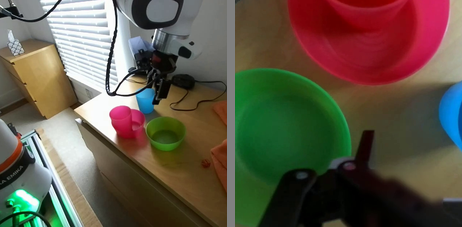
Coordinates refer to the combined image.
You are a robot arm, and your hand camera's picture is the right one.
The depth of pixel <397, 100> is 9.7 in.
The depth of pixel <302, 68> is 9.9 in.
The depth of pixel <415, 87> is 9.6 in.
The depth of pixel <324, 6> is 9.4 in.
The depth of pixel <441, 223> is 2.8 in.
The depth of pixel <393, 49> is 9.5 in.
